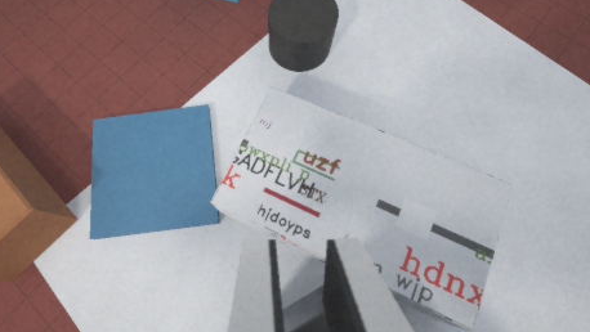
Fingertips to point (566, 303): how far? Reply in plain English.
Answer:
approx 140 millimeters
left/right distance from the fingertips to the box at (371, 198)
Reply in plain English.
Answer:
For the box at (371, 198): 35 millimeters to the right.
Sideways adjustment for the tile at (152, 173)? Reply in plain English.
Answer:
58 millimeters to the left, roughly.
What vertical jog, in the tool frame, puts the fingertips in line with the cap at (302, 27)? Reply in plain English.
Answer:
Estimate: 47 millimeters up.
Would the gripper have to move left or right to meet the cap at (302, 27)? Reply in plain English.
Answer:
I'd say right.
